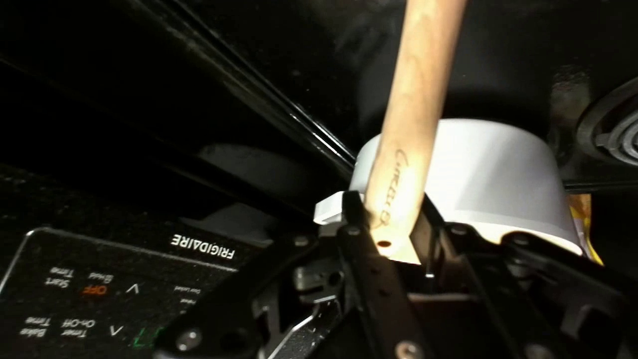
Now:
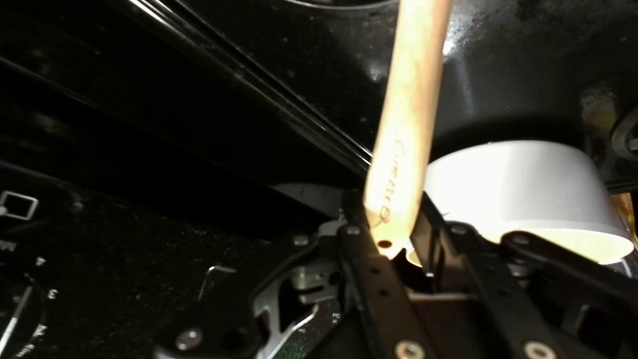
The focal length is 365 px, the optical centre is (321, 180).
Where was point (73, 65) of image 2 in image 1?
out of view
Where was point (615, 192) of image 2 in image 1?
[574, 192]
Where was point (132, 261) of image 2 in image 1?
out of view
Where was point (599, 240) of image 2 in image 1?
hidden
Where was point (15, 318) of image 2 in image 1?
out of view
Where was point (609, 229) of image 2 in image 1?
[559, 231]
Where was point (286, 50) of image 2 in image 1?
out of view
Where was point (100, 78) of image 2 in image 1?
out of view
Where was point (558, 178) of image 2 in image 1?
[513, 168]
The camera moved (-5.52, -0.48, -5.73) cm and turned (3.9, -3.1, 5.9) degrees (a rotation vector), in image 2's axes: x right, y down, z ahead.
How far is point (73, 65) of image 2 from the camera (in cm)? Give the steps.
Same point in image 1: out of view, so can't triangulate
Depth ≈ 26.3 cm
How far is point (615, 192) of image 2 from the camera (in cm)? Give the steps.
Same point in image 1: (574, 192)
Lens distortion: small
Without the rotation = (574, 192) rotated by (-3.9, 3.1, -5.9) degrees = (606, 190)
Disparity in x = 606 - 615 = -9 px, too small to triangulate
Depth ≈ 53.7 cm
